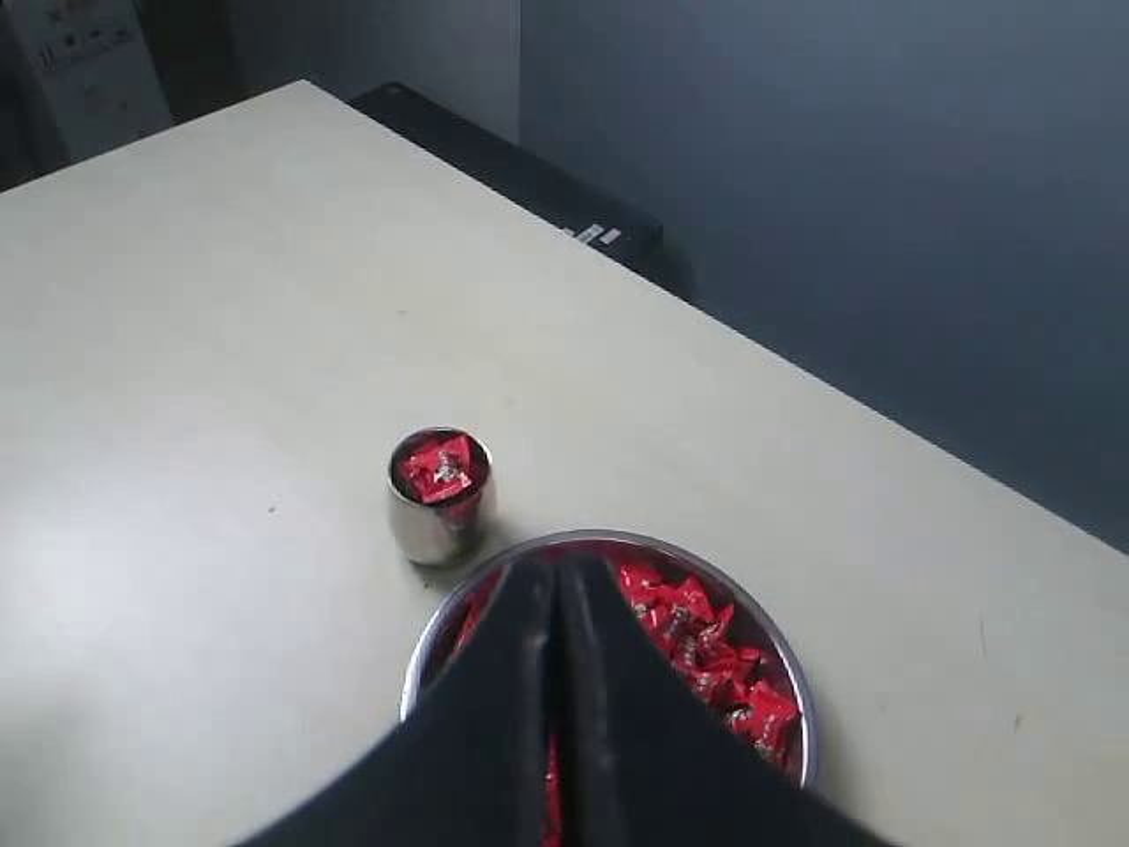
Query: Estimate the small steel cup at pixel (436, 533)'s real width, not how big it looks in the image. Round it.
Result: around 0.07 m
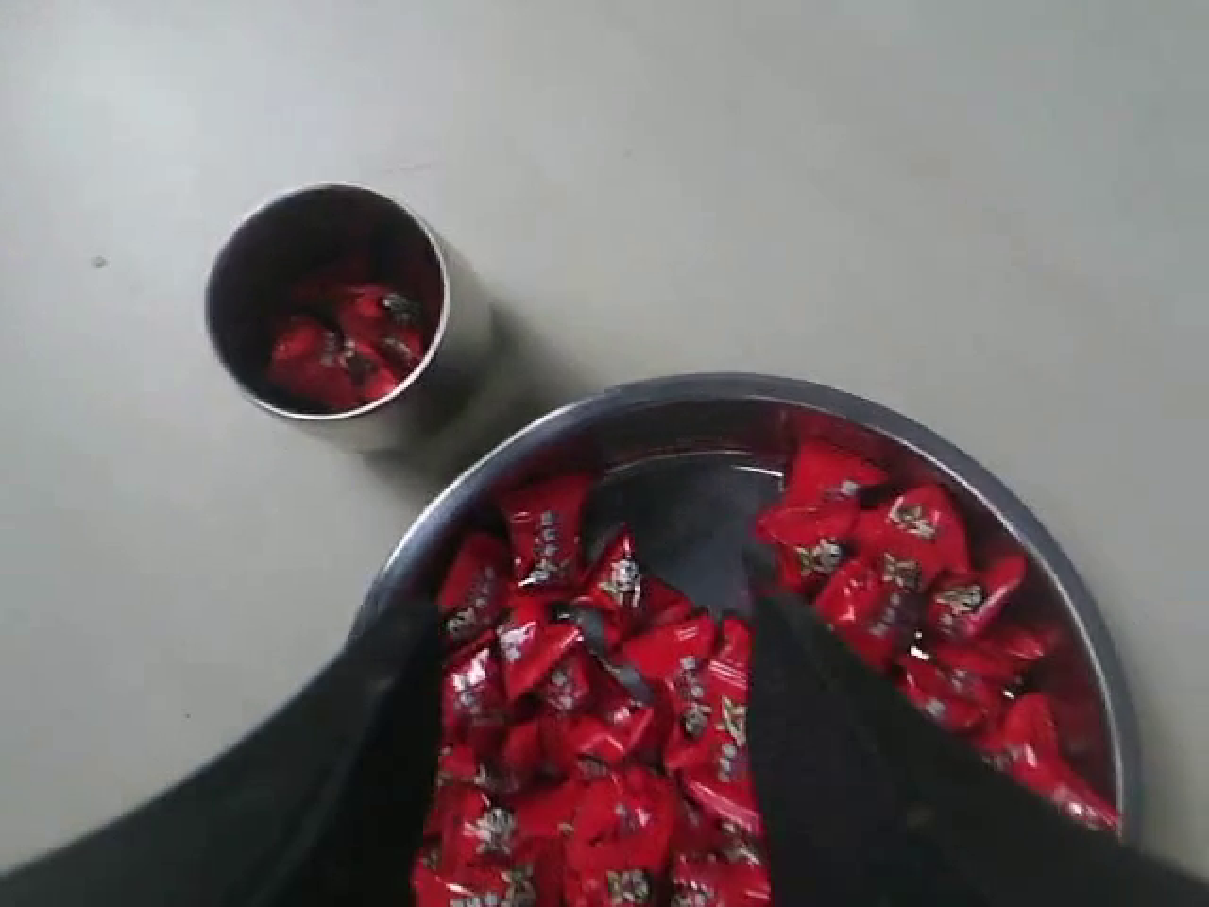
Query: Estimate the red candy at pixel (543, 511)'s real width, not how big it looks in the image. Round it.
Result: around 0.02 m
